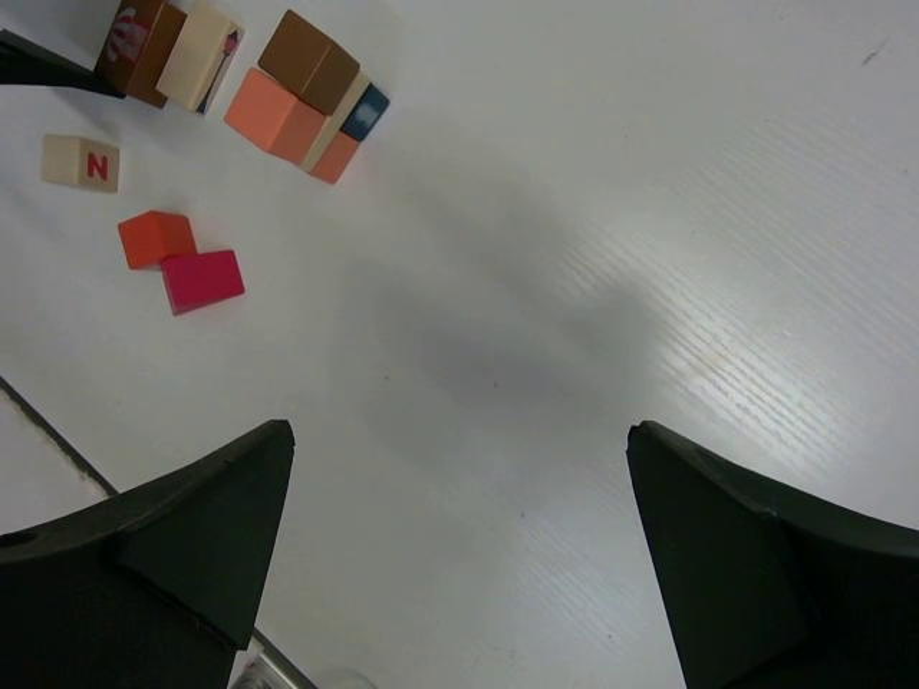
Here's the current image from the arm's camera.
Shove the pale wood block at (75, 161) away from the dark brown block at (305, 61): does it go left or right in this picture?
Left

From the viewpoint of someone looking back toward the camera, is the dark brown block at (305, 61) on their left or right?
Right

Mirror this picture across its vertical midline: is the red-orange cube at (154, 236) now right or left of centre?
Right

